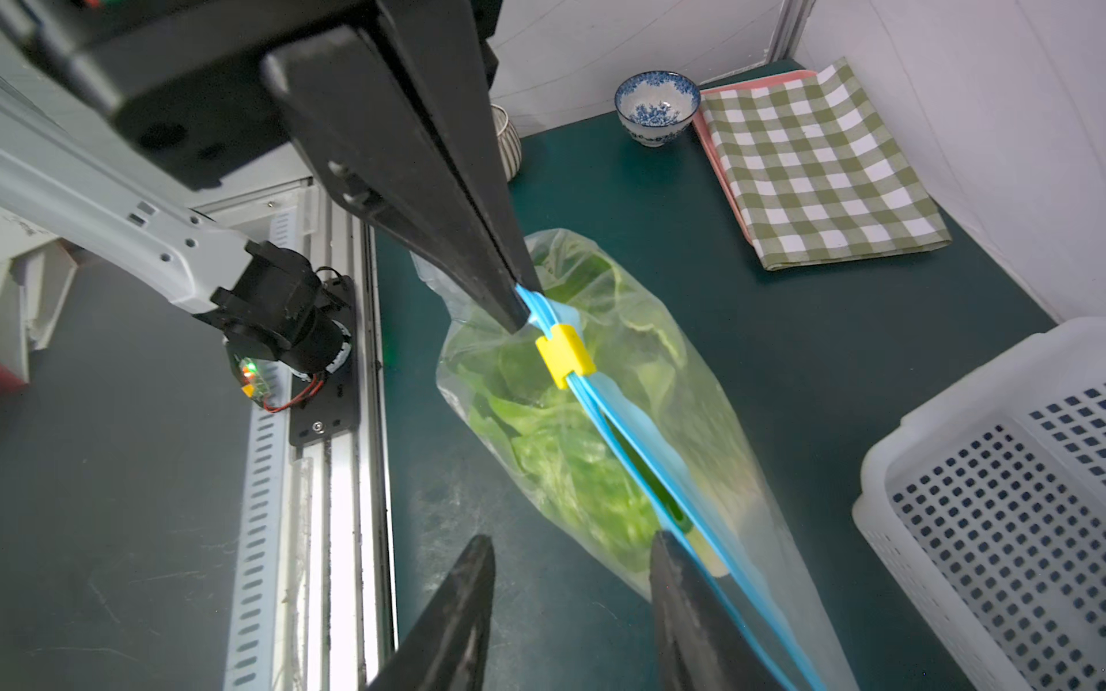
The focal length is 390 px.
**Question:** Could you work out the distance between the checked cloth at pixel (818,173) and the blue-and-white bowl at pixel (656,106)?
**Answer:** 9.8 in

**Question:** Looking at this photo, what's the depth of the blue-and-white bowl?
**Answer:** 23.3 in

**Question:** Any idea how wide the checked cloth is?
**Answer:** 9.3 in

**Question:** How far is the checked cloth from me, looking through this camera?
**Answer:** 21.4 in

